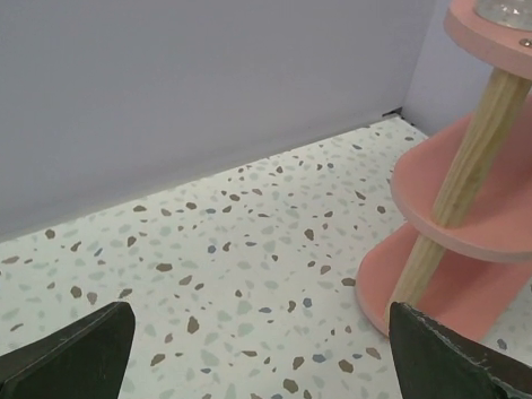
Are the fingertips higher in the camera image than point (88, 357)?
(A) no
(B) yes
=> B
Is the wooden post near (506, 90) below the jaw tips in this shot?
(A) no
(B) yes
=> A
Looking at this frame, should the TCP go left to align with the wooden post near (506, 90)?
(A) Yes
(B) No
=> B
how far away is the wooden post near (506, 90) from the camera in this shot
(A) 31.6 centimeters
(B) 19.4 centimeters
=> A
